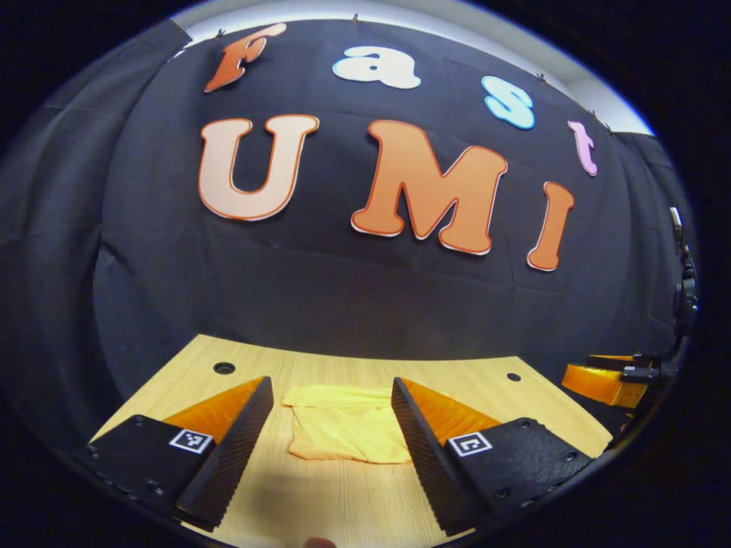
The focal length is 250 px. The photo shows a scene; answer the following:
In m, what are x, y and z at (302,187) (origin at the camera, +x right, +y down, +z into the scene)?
(-0.135, -0.220, 0.499)

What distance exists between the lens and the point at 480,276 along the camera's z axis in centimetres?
61.9

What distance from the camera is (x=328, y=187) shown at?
50.7cm

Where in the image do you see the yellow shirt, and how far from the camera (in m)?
[342, 430], 0.374 m

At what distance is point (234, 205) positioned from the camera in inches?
19.02

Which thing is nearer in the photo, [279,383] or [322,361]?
[279,383]

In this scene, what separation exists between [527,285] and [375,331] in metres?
0.509

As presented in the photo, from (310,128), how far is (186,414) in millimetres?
593

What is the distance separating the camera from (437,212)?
546 millimetres

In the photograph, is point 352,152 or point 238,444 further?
point 352,152

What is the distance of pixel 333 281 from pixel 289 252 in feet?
0.444

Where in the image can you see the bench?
[349,502]

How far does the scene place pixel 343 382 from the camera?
1.790ft

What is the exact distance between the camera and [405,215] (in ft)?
1.789

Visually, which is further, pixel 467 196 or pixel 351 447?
pixel 467 196

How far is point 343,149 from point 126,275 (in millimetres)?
659

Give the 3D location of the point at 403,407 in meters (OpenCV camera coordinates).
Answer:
(0.026, 0.090, 0.125)

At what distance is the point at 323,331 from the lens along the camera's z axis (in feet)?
2.077

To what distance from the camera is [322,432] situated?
0.358 meters
